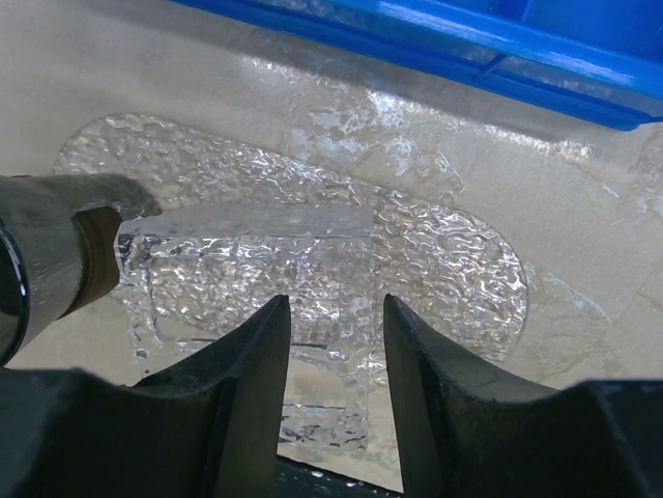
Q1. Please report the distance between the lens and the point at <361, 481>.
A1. Depth: 0.276m.

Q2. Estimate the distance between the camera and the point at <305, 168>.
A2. It's about 0.229m away.

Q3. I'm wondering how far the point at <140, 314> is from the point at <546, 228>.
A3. My estimate is 0.208m.

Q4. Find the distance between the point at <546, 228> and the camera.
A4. Close to 0.225m.

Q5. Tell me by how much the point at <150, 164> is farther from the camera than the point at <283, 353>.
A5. The point at <150, 164> sits 0.110m further back.

